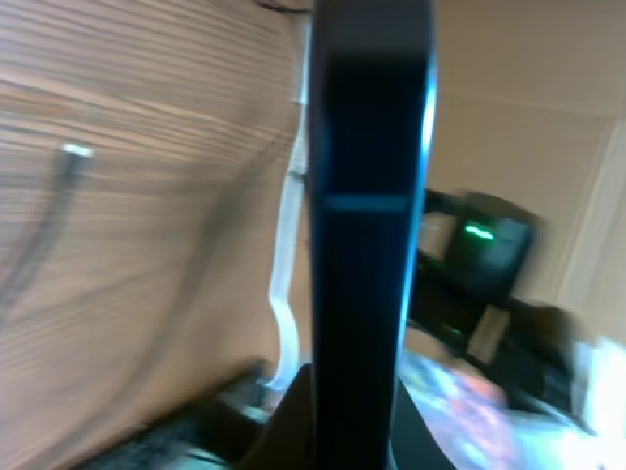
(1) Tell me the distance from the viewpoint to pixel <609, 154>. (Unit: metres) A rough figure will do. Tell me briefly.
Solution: The z-distance from the camera to pixel <609, 154> is 0.79 m.
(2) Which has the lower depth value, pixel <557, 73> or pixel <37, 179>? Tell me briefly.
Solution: Comparing how far pixel <557, 73> and pixel <37, 179> are from the camera, the nearer is pixel <37, 179>.
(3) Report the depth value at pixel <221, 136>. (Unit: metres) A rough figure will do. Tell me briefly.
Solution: In this image, the depth of pixel <221, 136> is roughly 0.50 m.
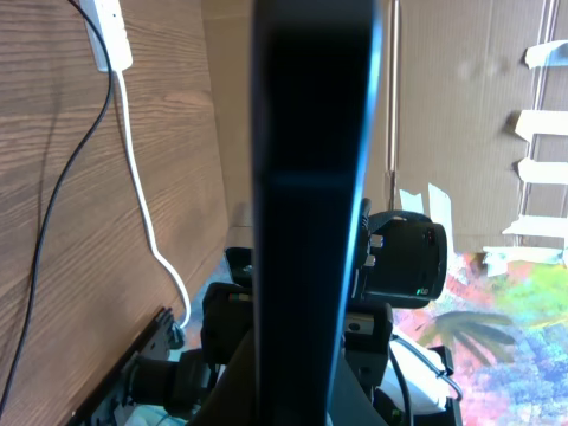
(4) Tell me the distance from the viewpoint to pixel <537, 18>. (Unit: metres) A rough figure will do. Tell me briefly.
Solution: The z-distance from the camera to pixel <537, 18> is 0.81 m.
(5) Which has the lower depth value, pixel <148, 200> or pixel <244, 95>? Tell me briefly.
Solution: Comparing how far pixel <148, 200> and pixel <244, 95> are from the camera, the nearer is pixel <148, 200>.
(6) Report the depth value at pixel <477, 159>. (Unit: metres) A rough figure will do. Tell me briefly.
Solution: In this image, the depth of pixel <477, 159> is roughly 0.93 m.
